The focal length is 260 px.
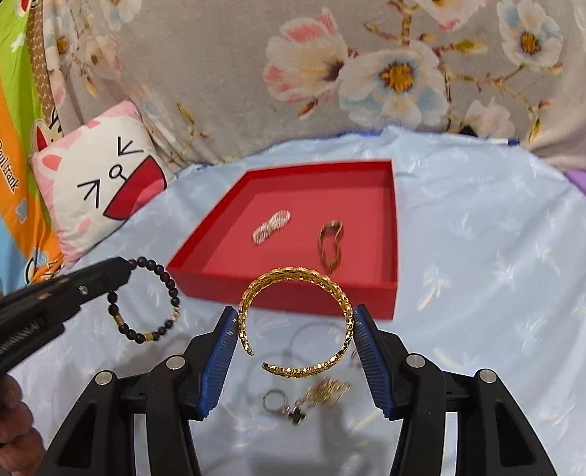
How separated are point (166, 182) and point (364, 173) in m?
0.483

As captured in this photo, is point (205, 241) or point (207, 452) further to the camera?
point (205, 241)

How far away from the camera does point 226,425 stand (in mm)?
162

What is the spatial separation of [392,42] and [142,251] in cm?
59.0

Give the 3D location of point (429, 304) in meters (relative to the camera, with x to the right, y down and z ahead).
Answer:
(0.128, 0.062, 0.212)

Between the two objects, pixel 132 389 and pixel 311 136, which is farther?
pixel 311 136

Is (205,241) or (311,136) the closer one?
(205,241)

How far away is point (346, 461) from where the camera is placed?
0.125 m

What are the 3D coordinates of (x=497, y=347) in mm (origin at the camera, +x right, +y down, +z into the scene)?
(175, 92, 154)

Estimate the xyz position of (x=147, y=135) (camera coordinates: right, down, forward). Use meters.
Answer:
(-0.404, -0.289, 0.594)

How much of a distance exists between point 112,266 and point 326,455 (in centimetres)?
19.0

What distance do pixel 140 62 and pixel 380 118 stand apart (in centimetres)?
58.0

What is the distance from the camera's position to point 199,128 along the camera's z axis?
1.876ft

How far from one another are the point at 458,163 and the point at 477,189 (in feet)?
0.229

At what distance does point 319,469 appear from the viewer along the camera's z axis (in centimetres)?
12.4

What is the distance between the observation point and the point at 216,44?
399 millimetres

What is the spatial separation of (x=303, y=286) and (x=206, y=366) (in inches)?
5.82

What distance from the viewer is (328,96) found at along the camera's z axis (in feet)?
1.525

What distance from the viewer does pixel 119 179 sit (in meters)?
0.498

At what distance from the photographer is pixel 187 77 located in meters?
0.464

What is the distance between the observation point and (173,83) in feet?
1.572

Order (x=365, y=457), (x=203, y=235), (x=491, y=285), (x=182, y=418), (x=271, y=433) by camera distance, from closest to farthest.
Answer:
(x=182, y=418) → (x=365, y=457) → (x=271, y=433) → (x=491, y=285) → (x=203, y=235)

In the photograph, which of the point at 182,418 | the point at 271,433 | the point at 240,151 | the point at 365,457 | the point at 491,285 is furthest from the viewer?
the point at 240,151
